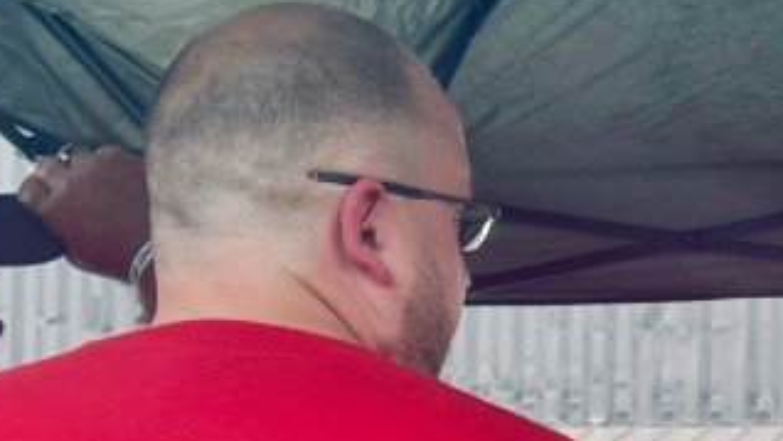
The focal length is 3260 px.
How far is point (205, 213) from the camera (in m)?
1.80
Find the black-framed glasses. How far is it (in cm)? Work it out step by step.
Position in the image: (464, 208)
Edges: (311, 168), (491, 227)
Apparent size = √((491 − 311)² + (227 − 168)²) = 189 px
True size ≈ 11.0 cm
Depth = focal length × true size ÷ apparent size = 3260 × 11.0 ÷ 189 = 189.7 cm
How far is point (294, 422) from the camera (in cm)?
169.2
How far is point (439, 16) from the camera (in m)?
2.35
